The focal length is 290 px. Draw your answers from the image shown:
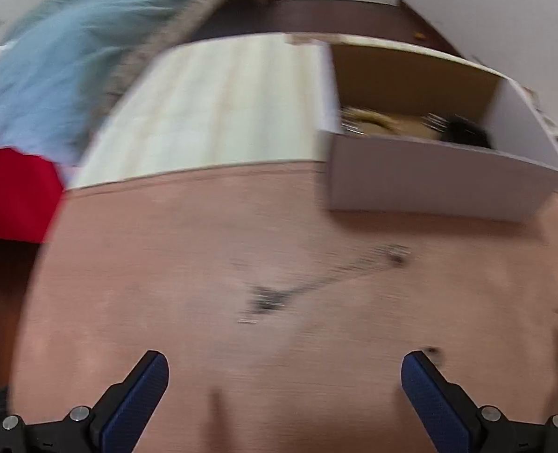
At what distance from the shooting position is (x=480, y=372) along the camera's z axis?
130 mm

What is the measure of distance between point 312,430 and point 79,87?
0.435 meters

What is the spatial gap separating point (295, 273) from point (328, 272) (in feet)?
0.068

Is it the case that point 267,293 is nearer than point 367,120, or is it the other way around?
point 267,293

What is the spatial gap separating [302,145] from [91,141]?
307mm

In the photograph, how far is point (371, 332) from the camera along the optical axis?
152mm

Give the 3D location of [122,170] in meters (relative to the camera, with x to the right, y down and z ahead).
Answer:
(-0.147, -0.057, 0.240)

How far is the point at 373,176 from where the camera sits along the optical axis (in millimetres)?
159

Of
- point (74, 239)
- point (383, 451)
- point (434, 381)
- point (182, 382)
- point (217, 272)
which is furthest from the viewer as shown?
point (74, 239)

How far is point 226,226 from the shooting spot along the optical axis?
19.7 centimetres

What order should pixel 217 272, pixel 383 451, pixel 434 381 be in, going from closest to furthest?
pixel 434 381, pixel 383 451, pixel 217 272

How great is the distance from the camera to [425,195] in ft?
0.560

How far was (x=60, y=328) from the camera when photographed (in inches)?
6.57

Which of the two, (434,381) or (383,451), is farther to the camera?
(383,451)

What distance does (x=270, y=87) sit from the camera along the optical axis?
280 millimetres

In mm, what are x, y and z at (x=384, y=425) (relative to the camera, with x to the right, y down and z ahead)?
(60, 109, 124)

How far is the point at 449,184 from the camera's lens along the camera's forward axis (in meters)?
0.157

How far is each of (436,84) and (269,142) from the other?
162mm

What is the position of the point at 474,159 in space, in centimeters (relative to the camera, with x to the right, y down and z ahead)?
(10.9, -4.3, 13.3)

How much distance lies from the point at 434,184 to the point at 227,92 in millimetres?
228

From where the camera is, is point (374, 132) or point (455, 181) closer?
point (455, 181)

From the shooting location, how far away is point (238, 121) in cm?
25.4

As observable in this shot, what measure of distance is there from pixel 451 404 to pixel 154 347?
0.541ft
